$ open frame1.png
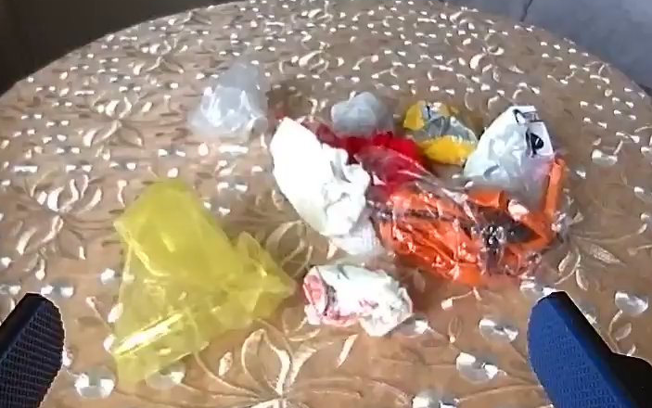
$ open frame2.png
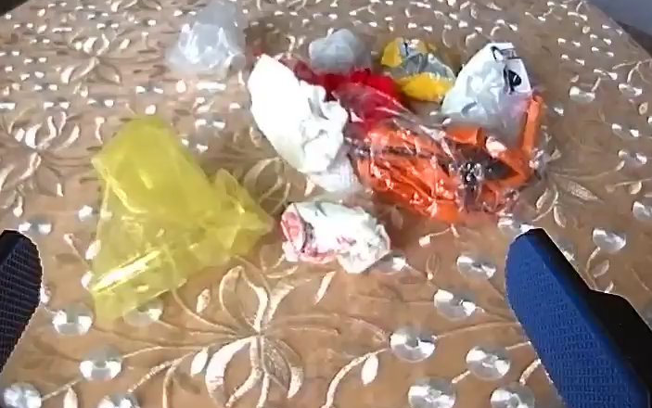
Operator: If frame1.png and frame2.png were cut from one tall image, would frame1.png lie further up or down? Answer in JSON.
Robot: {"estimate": "up"}
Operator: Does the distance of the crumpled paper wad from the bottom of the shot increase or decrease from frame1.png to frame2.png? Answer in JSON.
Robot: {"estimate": "increase"}
